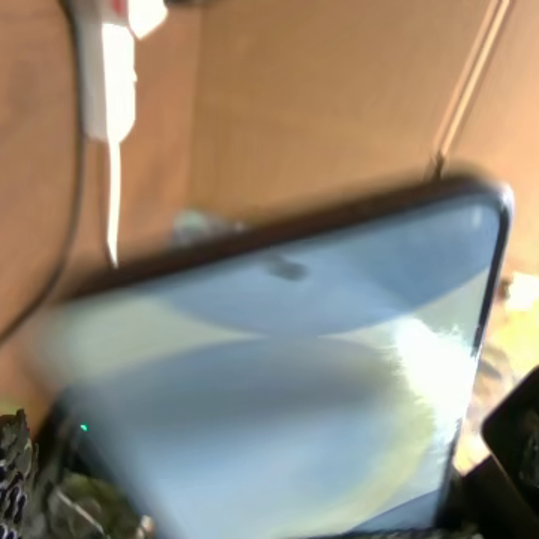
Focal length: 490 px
Q1. Please report the distance between the fingertips and the phone.
A1. 0.6 cm

